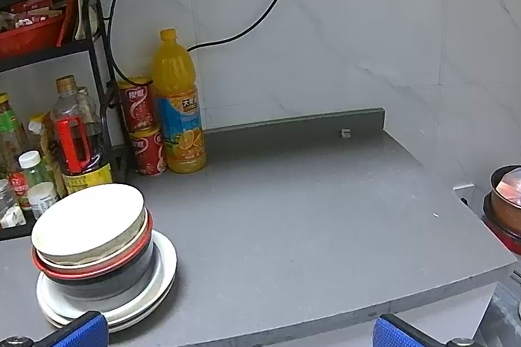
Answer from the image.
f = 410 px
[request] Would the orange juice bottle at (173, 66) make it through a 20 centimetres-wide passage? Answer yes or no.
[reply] yes
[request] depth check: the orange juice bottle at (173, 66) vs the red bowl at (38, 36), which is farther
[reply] orange juice bottle
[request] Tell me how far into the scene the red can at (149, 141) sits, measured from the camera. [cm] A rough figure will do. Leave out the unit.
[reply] 77
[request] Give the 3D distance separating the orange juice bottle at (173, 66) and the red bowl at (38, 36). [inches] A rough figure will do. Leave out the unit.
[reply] 10
